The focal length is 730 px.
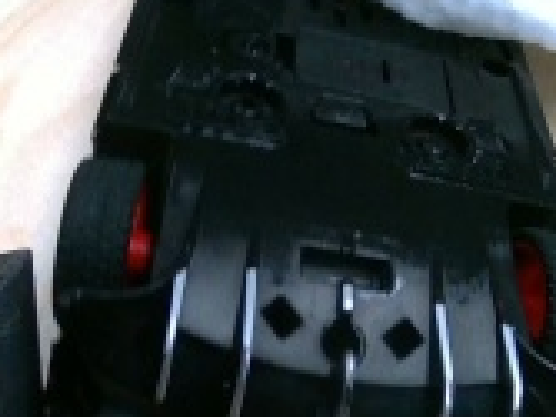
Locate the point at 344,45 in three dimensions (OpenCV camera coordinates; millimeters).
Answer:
(9, -22, 99)

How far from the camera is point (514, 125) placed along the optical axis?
0.317 feet

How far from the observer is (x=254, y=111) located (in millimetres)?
88

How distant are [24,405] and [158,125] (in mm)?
37

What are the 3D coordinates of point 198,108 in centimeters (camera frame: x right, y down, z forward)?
(-1.0, -1.2, 8.7)

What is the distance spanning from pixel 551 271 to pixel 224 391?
0.039 metres

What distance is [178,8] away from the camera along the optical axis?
0.100 m

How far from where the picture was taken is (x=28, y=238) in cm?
13.1

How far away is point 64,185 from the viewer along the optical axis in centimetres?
13.8

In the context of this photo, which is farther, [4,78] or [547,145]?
[4,78]

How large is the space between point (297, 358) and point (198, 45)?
4.6 centimetres

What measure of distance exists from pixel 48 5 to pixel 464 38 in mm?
103

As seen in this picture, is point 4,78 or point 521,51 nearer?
point 521,51

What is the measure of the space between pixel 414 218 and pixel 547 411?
25mm

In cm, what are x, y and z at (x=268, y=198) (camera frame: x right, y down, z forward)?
(-0.1, -0.1, 7.9)

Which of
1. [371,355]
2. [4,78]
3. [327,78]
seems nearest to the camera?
[371,355]

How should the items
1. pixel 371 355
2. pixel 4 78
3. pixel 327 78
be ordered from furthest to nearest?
pixel 4 78 → pixel 327 78 → pixel 371 355

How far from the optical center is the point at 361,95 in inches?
3.68

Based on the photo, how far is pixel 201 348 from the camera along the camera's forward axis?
6.9 centimetres

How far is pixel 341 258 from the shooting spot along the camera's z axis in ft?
0.250

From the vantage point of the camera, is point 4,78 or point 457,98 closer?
point 457,98

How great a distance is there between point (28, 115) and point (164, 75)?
0.069 meters

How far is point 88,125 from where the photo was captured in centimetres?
14.8
